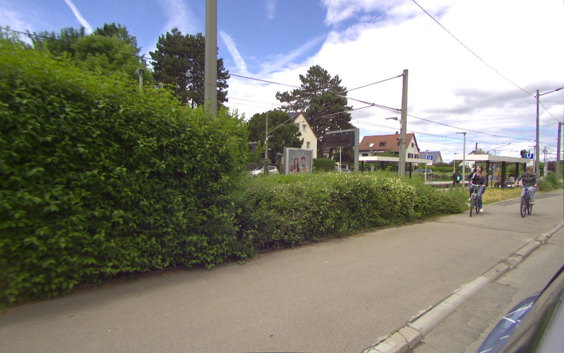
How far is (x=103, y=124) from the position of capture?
343 centimetres

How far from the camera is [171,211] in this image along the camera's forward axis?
13.4ft

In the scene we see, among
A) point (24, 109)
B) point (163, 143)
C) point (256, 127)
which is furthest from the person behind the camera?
point (256, 127)

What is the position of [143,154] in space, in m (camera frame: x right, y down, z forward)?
(-1.70, -0.23, 3.69)

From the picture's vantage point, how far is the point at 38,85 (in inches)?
121

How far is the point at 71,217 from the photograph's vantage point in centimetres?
325

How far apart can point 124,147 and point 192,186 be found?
110 centimetres

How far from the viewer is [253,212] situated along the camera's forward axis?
5.57m

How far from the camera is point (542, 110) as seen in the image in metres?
25.6

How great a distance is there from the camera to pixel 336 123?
54330 mm

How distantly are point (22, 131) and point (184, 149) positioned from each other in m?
1.77

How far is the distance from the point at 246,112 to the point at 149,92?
10.3 feet

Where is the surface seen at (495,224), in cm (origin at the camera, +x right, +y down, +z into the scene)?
(627, 143, 840)

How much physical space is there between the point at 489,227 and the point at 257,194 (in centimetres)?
661

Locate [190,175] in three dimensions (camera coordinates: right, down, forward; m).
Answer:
(-1.29, 0.03, 4.29)

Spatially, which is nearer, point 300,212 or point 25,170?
point 25,170

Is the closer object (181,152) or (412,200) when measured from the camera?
(181,152)

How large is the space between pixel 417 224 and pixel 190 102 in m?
7.09

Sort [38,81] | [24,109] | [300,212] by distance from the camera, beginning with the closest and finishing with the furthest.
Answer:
[24,109], [38,81], [300,212]

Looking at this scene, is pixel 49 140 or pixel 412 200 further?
pixel 412 200

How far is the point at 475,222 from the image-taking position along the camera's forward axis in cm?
876

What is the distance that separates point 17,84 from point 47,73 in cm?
31

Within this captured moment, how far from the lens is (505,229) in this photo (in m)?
7.73
